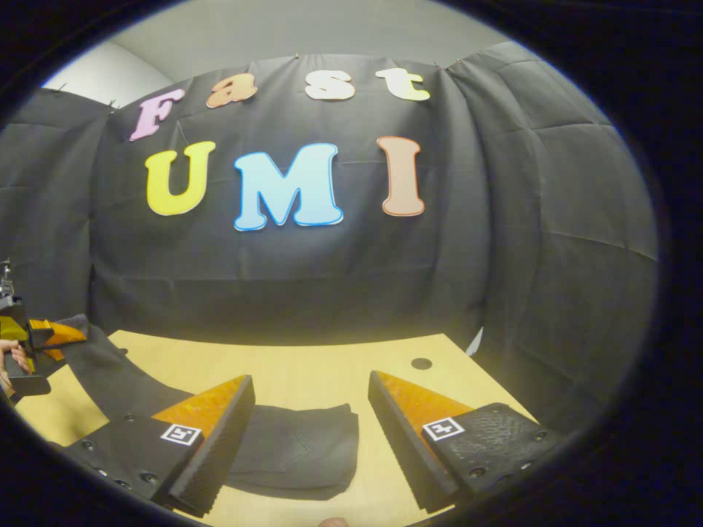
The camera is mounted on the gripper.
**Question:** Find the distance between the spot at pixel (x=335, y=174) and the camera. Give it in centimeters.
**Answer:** 72.6 cm

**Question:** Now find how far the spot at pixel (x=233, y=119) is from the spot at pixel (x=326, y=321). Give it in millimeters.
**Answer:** 926 mm

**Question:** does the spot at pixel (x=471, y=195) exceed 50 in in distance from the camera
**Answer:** no

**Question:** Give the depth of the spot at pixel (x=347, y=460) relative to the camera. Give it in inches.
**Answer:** 9.2 in

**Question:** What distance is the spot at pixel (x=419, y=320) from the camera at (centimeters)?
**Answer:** 82.2 cm

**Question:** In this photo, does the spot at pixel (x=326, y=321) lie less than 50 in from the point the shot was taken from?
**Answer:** yes

